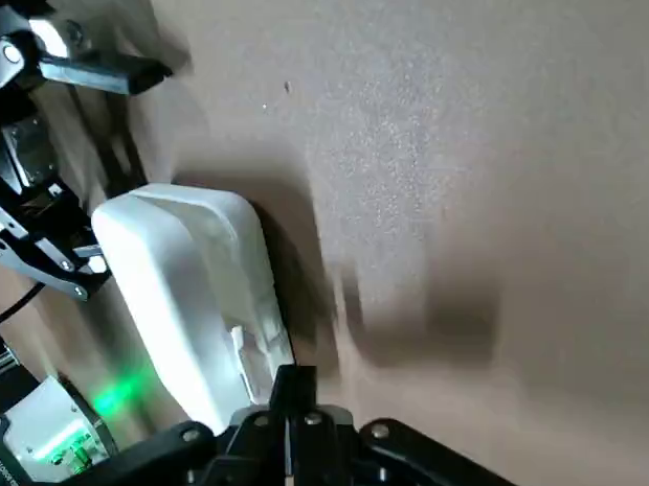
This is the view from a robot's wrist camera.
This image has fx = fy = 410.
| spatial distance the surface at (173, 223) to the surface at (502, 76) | 12 cm |
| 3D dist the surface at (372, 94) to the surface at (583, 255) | 7 cm |
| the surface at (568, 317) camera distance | 10 cm |
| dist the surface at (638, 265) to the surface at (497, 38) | 6 cm |
